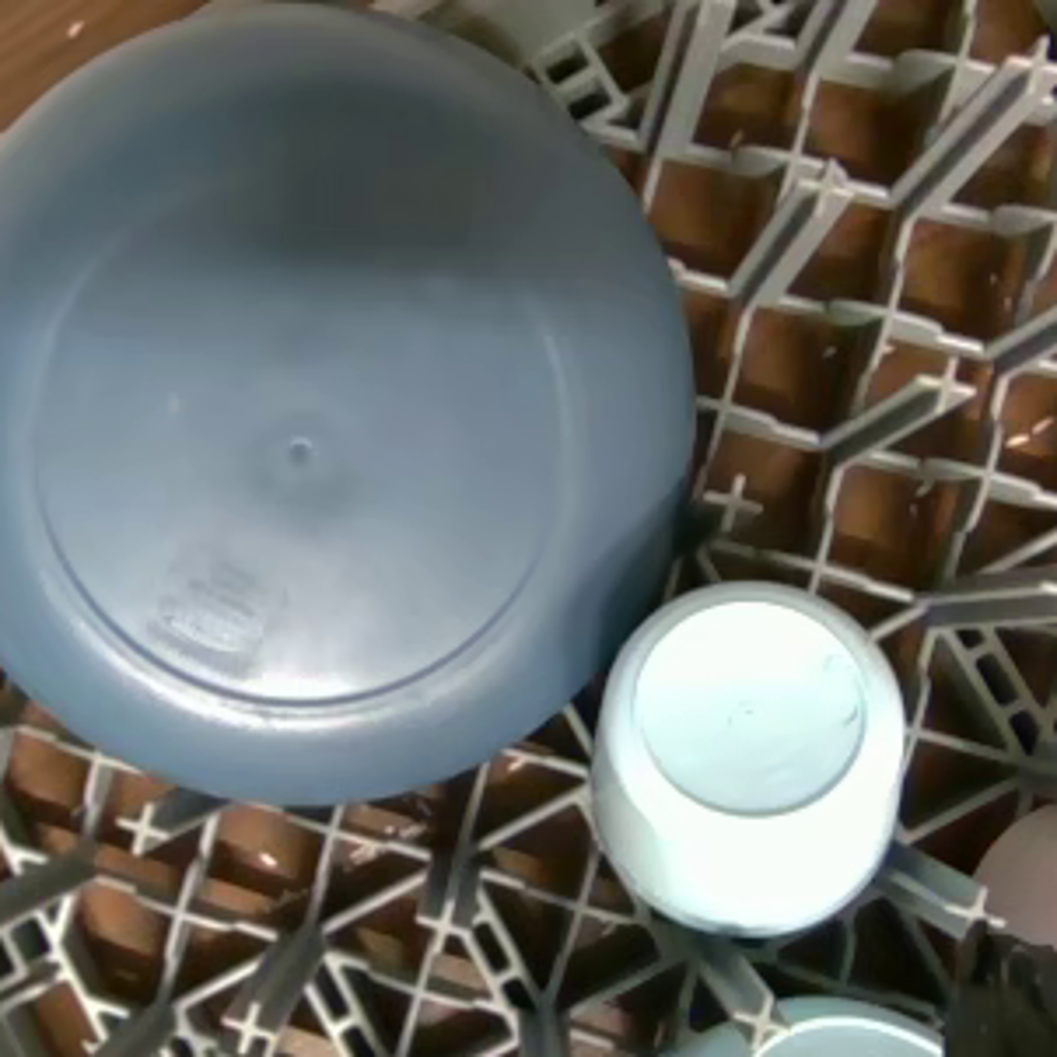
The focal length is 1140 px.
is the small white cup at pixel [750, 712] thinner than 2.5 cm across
no
